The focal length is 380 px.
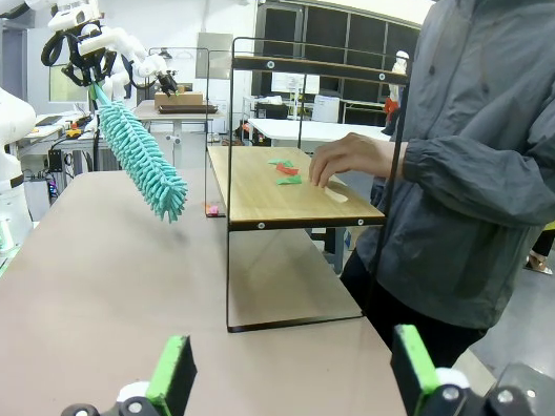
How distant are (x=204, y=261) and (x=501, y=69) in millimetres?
577

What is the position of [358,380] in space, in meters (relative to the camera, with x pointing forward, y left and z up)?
(0.415, -0.099, -0.207)

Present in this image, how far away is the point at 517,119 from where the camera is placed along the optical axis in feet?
1.437

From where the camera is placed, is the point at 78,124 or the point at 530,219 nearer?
the point at 530,219

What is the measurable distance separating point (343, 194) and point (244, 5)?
6567mm

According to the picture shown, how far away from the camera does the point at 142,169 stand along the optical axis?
681 mm

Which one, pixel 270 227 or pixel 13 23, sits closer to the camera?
pixel 270 227

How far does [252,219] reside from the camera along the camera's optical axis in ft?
1.437

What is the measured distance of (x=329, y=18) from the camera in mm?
6444

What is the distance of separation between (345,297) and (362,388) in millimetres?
194

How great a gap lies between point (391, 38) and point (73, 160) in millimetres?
6571

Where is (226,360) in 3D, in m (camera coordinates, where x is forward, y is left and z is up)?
(0.434, 0.063, -0.186)

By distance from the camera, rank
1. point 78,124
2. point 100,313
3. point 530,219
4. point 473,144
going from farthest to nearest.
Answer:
point 78,124
point 100,313
point 473,144
point 530,219

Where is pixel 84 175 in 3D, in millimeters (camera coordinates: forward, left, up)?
(1078, 602, 107)

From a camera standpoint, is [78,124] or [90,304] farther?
[78,124]

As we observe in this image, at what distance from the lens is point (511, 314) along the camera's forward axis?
192.3 centimetres

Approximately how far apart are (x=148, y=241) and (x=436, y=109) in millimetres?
576

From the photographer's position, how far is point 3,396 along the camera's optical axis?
31.7 cm

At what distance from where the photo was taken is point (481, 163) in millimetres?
434

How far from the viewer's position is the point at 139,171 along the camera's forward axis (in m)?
0.686

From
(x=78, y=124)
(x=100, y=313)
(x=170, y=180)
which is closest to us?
(x=100, y=313)

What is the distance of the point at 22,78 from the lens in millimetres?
5089

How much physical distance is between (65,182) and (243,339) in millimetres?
2292
